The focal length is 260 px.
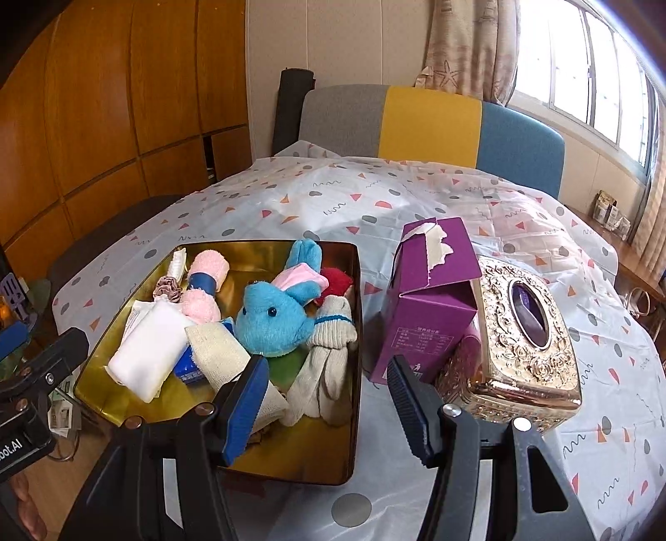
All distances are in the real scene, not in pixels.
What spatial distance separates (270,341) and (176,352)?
98 mm

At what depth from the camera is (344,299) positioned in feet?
0.801

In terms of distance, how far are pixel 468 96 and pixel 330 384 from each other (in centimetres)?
120.6

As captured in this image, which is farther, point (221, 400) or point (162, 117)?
point (162, 117)

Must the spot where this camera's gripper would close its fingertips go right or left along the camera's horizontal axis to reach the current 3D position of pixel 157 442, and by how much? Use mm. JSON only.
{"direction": "left", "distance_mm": 56}

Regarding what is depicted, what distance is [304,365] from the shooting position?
8.93 inches

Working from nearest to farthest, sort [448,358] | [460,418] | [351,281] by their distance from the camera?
[460,418] < [448,358] < [351,281]

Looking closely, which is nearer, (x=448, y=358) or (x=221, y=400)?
(x=221, y=400)

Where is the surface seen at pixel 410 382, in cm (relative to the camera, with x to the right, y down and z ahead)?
(3.2, 3.6, 9.1)

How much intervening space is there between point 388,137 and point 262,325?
36.76 inches

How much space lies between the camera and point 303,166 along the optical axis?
800 millimetres

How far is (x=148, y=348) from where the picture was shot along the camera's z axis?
0.656 ft

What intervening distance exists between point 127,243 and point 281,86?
3.522ft

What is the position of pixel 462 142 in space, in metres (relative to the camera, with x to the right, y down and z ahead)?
(0.502, -0.549, 0.736)

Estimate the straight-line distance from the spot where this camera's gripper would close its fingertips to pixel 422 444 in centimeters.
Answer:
7.2

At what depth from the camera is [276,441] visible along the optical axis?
0.628 feet

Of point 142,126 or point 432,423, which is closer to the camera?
point 432,423

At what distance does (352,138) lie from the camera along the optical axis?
2.977 feet

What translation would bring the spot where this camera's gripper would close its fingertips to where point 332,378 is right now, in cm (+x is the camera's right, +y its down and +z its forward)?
(0.3, 3.9, 8.1)

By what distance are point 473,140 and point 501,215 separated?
42.3cm

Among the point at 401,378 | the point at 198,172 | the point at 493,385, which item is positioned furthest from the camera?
the point at 198,172

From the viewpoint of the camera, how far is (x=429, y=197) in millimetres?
673

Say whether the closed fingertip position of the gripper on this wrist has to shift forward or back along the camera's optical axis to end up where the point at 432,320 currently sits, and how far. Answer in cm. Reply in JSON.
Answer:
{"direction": "forward", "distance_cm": 4.0}

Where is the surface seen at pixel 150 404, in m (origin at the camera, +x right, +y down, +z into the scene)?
(-0.189, 0.122, 0.205)

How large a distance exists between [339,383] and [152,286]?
0.284m

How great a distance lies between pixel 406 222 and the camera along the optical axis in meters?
0.511

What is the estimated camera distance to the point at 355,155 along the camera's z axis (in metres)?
0.930
